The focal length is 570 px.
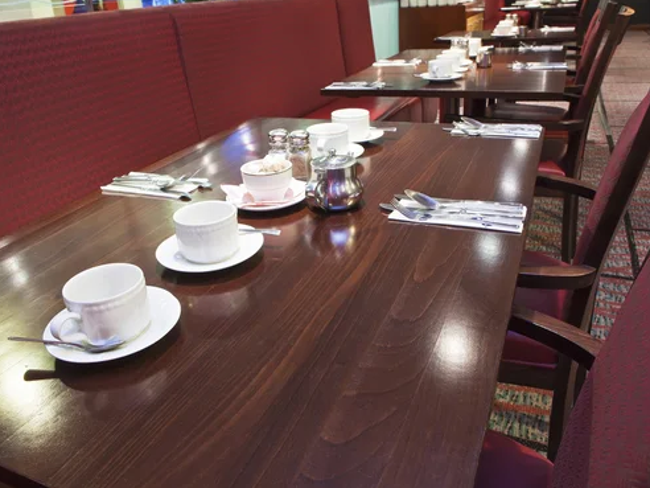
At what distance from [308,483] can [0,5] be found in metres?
1.94

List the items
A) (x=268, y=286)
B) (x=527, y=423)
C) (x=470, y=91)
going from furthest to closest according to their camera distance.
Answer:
1. (x=470, y=91)
2. (x=527, y=423)
3. (x=268, y=286)

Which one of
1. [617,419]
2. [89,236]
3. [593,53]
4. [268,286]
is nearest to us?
[617,419]

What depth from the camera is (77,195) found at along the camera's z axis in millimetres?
1792

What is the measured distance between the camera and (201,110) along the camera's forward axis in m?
2.43

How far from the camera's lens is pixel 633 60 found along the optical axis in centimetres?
803

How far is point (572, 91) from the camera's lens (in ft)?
8.74

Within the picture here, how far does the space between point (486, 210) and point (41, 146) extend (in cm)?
134

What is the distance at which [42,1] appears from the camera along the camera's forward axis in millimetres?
1944

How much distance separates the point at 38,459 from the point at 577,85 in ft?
9.49

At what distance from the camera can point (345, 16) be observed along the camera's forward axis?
405cm

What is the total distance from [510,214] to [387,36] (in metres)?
5.37

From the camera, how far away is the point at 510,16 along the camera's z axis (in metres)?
4.85

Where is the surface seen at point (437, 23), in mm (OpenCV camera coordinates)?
(1145, -2244, 5777)

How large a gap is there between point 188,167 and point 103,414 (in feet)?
2.84

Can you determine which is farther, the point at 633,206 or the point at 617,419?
the point at 633,206

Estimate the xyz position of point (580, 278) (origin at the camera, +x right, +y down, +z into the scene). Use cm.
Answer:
(43, 6, 97)

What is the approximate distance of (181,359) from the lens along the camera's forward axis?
25.5 inches

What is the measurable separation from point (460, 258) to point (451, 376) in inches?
11.0

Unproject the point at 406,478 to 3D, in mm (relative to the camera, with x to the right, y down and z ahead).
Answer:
(68, 197, 483)

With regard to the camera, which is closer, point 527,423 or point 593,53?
point 527,423

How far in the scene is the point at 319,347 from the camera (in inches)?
25.8

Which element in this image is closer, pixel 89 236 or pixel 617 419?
pixel 617 419
